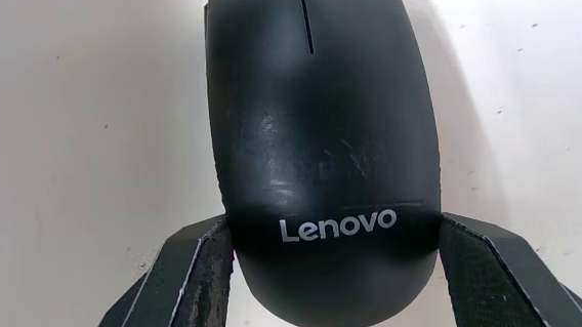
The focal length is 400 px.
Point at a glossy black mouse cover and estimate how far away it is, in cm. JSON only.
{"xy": [323, 129], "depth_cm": 8.8}
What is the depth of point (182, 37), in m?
0.145
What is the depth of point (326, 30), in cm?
9.6
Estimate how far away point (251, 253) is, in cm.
9.0
